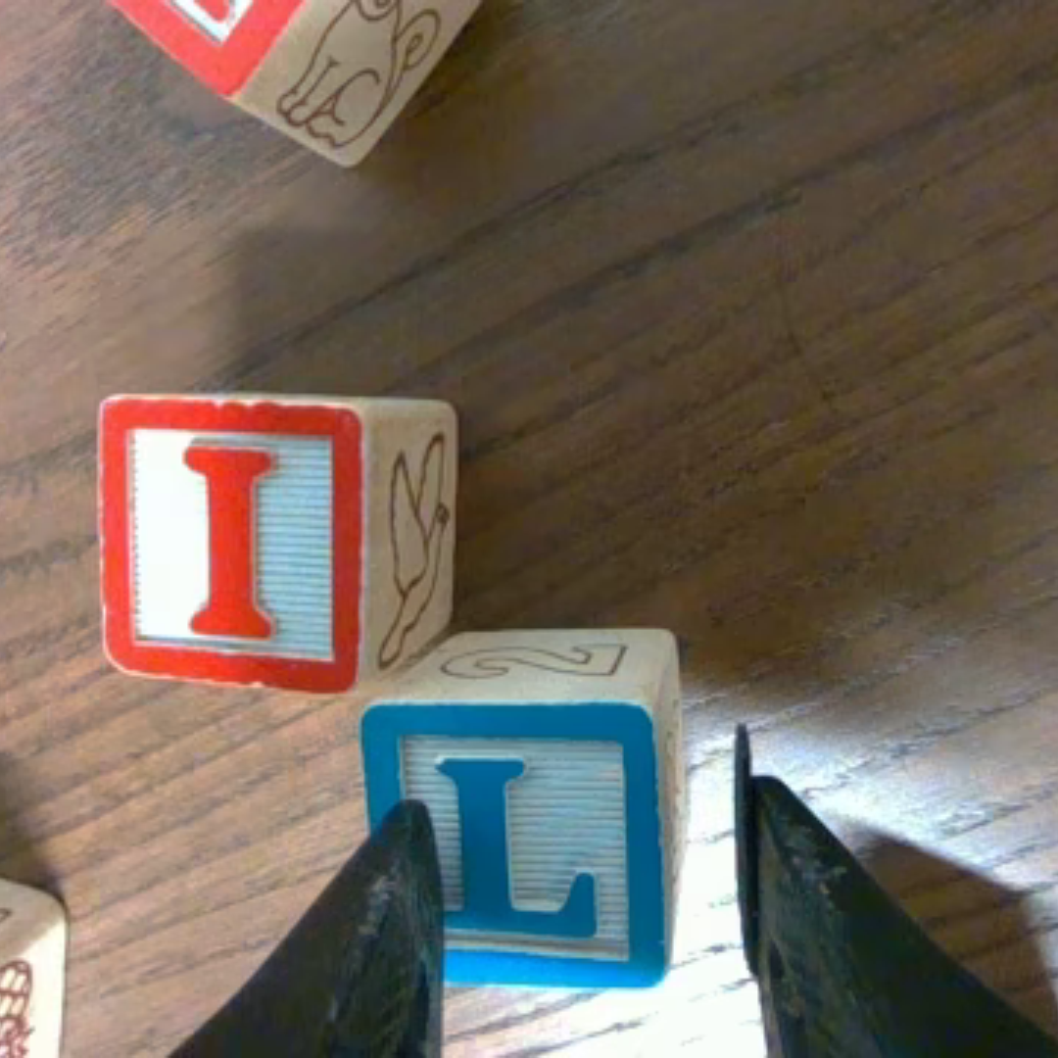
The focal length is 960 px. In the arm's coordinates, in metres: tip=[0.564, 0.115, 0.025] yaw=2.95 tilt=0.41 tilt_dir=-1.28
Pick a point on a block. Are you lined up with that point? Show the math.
Block: at (521, 733)
Going straight down, the gripper lands at: (559, 875)
Error right in the image ≈ -0.003 m
Error up in the image ≈ 0.015 m
Image right, in the arm's axes = (cos(yaw), sin(yaw)) = (cos(2.95), sin(2.95)) = (-0.982, 0.190)
Image up, in the arm's axes = (-sin(yaw), cos(yaw)) = (-0.190, -0.982)
Move = error right × image right + error up × image up = -0.003 × (-0.982, 0.190) + 0.015 × (-0.190, -0.982) = (0.000, -0.015) m
Target = tip + move = (0.564, 0.115) + (0.000, -0.015) = (0.564, 0.100) m
Distance to move = √(0.000² + (-0.015)²) = 0.015 m
Lined up (within 0.02 m)? 0.015 < 0.02, so yes
